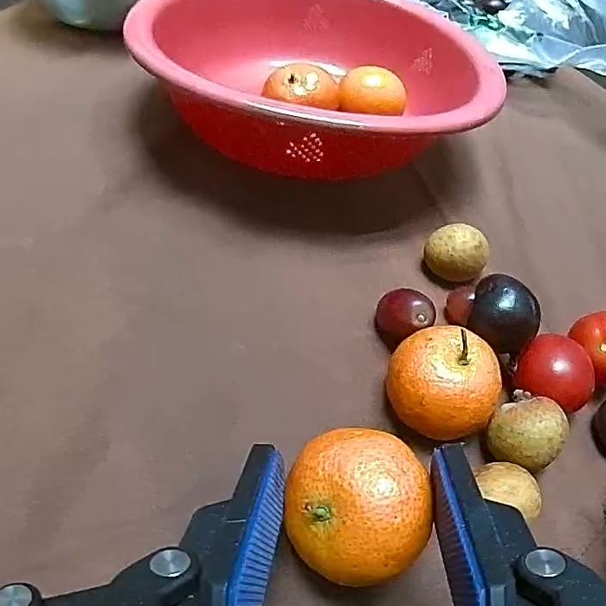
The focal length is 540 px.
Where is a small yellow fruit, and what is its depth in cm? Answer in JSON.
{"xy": [456, 248], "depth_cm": 22.0}
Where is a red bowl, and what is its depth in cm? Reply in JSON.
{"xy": [210, 34], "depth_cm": 27.7}
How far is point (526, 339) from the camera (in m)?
0.19
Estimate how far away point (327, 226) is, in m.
0.24
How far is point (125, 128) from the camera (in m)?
0.25
